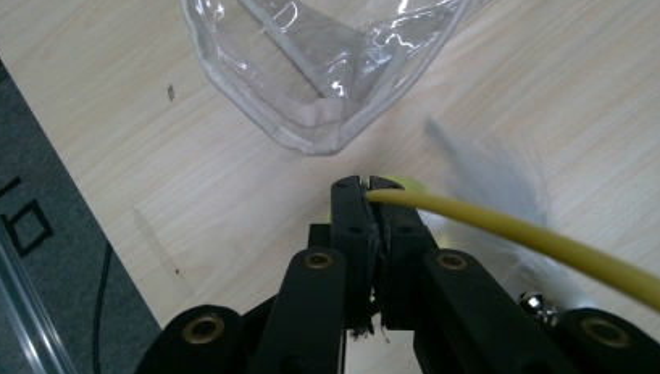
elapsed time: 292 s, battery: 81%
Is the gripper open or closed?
The gripper is closed.

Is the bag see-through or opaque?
The bag is see-through.

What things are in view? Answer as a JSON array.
["black gripper", "yellow rod", "clear plastic bag", "grey feather", "silver bell", "wooden table", "black cable", "dark carpet"]

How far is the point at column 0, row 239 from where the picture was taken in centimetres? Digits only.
97.1

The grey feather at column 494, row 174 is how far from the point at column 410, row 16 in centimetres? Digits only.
15.1

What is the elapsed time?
The elapsed time is 292 s.

